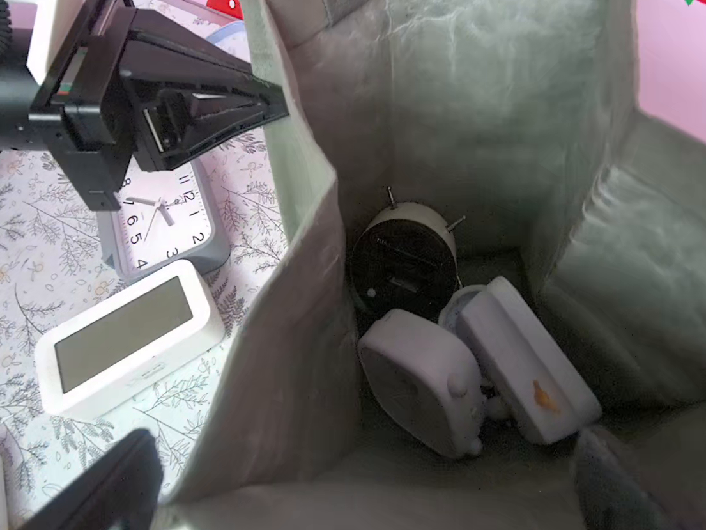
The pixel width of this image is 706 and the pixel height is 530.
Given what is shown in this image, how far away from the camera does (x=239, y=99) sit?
219 millimetres

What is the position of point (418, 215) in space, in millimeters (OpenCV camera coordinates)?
(54, -39, 346)

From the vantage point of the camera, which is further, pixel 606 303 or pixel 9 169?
pixel 9 169

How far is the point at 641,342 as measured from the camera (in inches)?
9.21

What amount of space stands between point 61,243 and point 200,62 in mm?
368

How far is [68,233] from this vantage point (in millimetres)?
481

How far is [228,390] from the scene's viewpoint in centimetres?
12.7

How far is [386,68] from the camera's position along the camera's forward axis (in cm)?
27.9

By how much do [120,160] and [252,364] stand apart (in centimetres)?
13.4

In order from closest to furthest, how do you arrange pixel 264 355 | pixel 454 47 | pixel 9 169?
pixel 264 355, pixel 454 47, pixel 9 169

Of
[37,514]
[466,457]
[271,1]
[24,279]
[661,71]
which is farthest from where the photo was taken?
[24,279]

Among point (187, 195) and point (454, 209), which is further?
point (187, 195)

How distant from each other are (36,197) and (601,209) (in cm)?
57.4

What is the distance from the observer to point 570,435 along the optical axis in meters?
0.275

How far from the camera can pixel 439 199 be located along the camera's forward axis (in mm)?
372

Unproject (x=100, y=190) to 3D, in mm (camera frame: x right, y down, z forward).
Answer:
(-123, -35, 212)

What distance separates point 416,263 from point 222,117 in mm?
181

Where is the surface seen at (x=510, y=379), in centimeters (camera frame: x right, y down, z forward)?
(10.1, 6.6, 28.0)

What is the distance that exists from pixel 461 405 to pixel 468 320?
0.051 m

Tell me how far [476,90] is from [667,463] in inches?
8.63

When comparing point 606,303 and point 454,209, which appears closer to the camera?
point 606,303

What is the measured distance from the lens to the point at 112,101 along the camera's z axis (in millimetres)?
188

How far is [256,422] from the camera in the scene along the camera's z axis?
14.8cm
